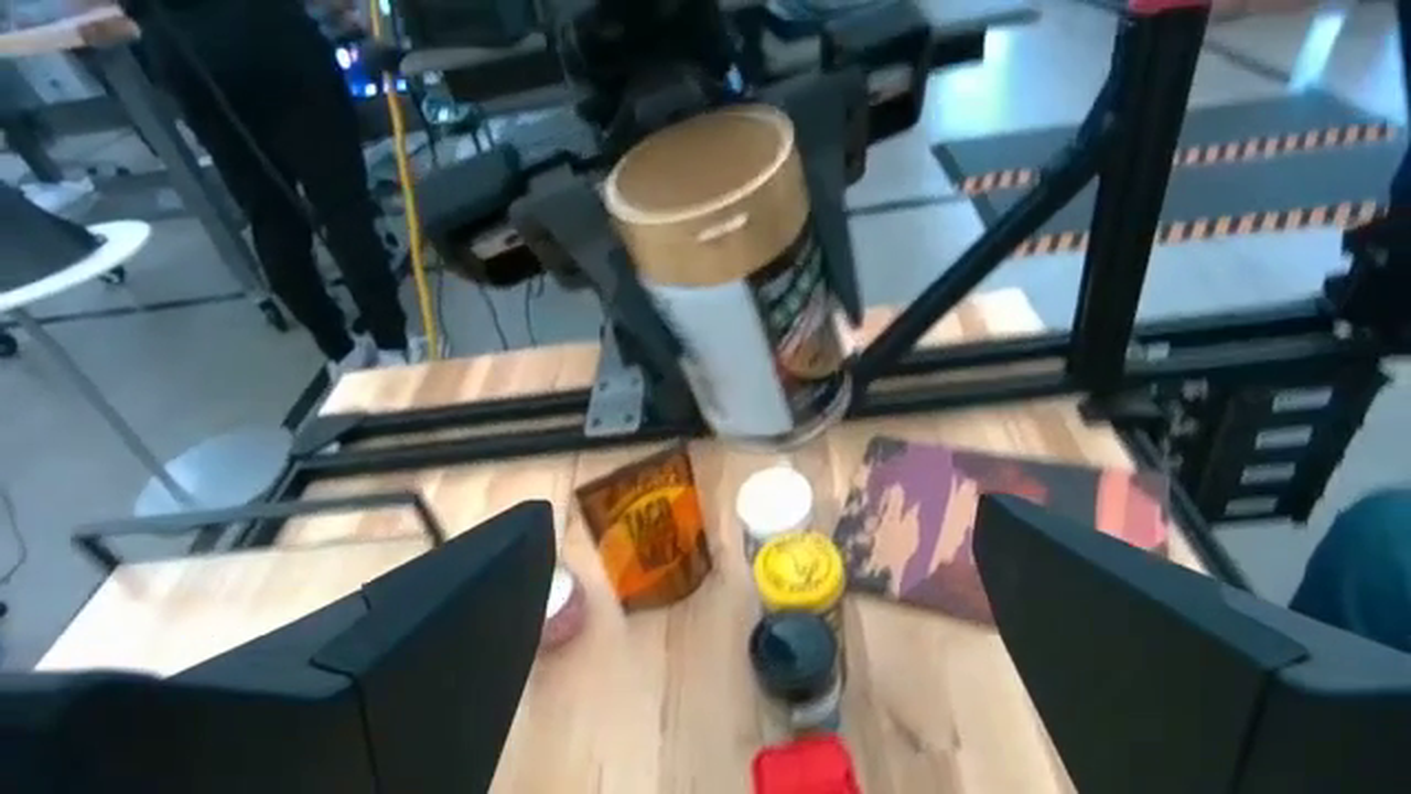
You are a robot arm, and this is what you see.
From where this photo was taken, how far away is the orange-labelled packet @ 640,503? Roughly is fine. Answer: 18 inches.
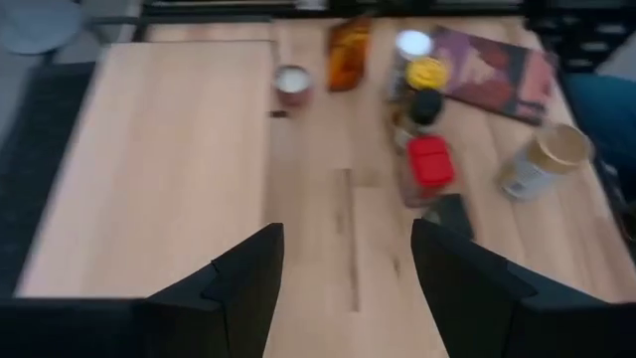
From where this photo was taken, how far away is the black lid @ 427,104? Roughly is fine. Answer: 16 inches.
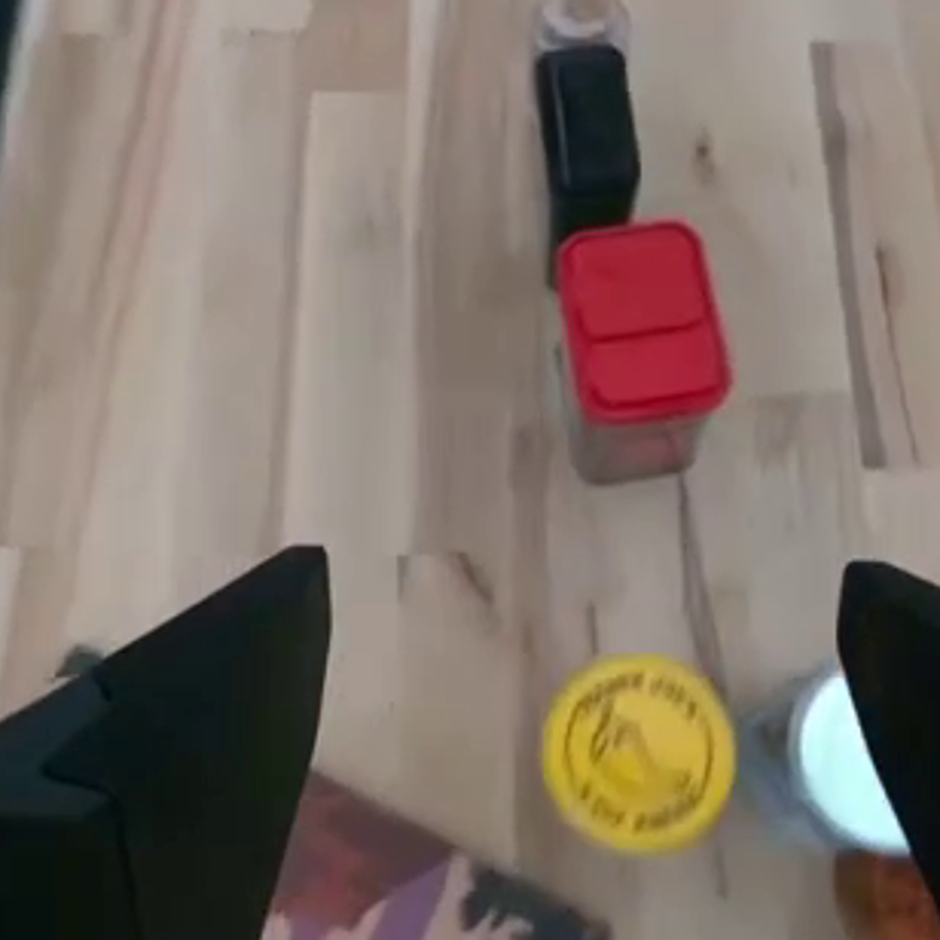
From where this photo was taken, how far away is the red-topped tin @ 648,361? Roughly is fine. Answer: 12 inches.
